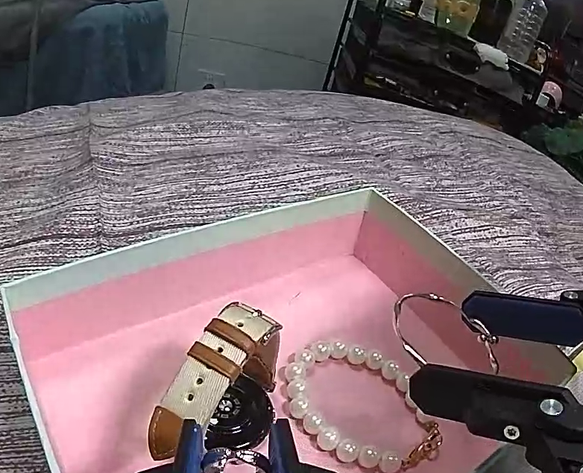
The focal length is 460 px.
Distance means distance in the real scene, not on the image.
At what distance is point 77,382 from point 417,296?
0.587ft

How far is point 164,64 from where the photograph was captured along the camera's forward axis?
114.2 centimetres

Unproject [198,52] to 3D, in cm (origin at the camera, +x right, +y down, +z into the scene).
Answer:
(-27.2, -58.8, 134.5)

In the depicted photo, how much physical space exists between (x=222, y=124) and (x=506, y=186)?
0.917ft

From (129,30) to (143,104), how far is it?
581 mm

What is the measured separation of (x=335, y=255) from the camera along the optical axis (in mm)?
271

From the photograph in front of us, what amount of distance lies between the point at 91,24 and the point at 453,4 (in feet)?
2.181

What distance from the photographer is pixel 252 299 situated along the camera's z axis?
0.773 ft

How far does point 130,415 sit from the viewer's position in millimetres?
169

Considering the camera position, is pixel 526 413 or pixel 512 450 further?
pixel 512 450

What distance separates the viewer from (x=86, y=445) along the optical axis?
153 millimetres

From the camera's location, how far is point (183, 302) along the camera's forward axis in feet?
0.712

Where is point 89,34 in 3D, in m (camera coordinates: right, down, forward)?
(-0.368, -0.405, 0.762)

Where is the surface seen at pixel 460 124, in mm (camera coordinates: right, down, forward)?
(211, -145, 537)

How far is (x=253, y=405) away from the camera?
17.6 cm

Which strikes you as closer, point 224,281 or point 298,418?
point 298,418

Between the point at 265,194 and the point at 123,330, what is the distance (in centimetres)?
15.3

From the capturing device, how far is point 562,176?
0.533 meters

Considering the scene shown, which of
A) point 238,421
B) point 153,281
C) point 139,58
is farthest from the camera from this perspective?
point 139,58

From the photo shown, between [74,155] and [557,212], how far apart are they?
19.60 inches

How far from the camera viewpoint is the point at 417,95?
0.808m

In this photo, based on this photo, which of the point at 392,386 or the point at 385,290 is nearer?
the point at 392,386

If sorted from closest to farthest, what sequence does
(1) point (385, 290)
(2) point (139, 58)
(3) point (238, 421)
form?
(3) point (238, 421), (1) point (385, 290), (2) point (139, 58)
